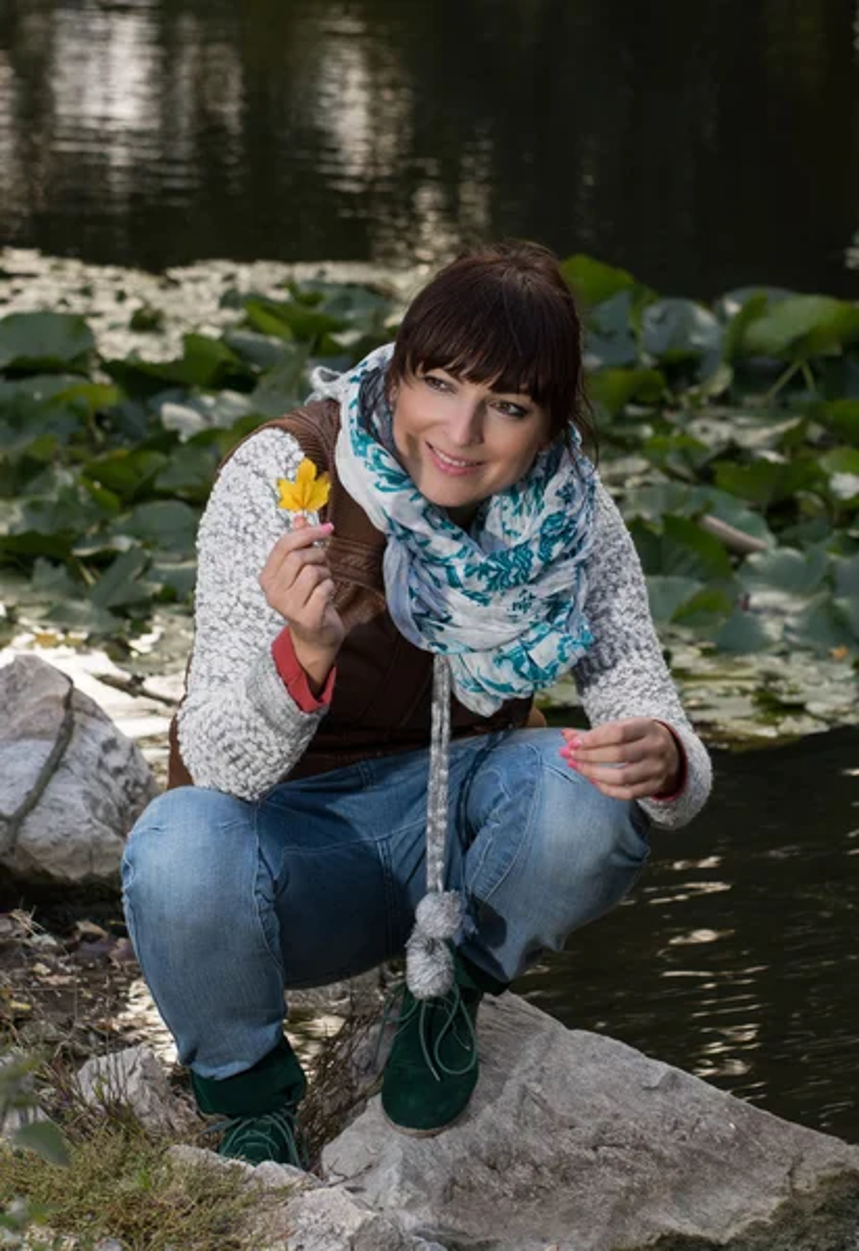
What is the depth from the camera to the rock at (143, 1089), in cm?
429.0
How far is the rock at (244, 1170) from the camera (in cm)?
380.9
